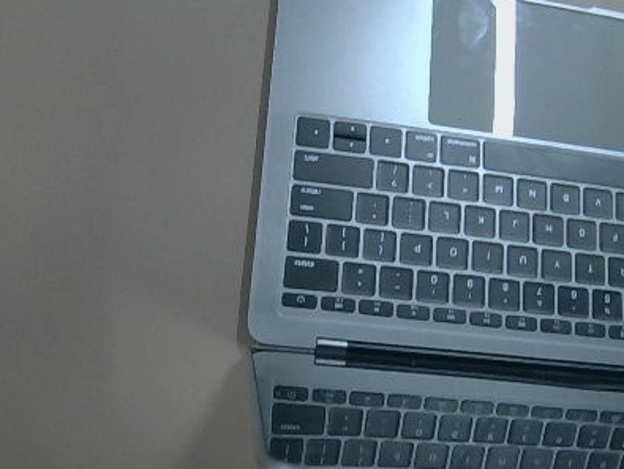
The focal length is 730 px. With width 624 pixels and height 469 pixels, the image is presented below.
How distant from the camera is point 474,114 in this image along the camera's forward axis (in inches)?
15.72

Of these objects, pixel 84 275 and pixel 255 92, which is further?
pixel 255 92

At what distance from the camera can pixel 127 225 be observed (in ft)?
1.203

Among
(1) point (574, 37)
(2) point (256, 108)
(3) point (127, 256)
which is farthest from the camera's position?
(1) point (574, 37)

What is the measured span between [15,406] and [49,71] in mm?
166

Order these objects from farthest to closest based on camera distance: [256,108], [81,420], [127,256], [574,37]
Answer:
1. [574,37]
2. [256,108]
3. [127,256]
4. [81,420]

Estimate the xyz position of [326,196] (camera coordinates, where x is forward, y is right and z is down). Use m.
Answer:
(0.375, 0.007, -0.019)

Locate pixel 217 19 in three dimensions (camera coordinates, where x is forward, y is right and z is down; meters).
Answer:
(0.405, -0.050, -0.114)

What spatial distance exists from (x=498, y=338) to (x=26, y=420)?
0.745 feet

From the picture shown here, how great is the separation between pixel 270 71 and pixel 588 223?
188 millimetres

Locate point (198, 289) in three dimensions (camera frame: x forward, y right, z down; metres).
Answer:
(0.362, -0.055, 0.027)

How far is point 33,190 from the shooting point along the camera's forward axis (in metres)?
0.366

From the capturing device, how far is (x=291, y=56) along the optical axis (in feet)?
1.298

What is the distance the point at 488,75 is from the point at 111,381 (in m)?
0.255

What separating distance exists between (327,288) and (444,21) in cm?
16.8

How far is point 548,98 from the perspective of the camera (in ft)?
1.341

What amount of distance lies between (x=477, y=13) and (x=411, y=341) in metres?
0.193

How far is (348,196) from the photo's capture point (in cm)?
37.6

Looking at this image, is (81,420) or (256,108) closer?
(81,420)

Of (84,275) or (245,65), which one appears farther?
(245,65)

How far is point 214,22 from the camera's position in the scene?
15.91 inches

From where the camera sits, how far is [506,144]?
0.396m

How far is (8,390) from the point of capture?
338 mm
